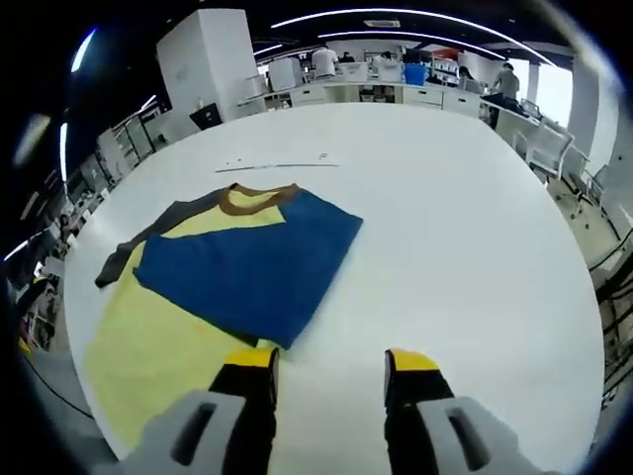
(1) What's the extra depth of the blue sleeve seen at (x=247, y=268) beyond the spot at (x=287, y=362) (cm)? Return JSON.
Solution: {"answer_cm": 5.9}
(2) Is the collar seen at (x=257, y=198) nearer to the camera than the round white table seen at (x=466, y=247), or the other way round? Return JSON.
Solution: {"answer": "round white table"}
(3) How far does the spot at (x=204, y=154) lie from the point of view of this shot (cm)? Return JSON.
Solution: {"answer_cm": 54.4}
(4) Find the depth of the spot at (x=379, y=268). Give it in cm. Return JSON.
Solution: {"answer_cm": 18.6}
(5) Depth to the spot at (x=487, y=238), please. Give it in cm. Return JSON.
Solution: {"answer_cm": 18.7}
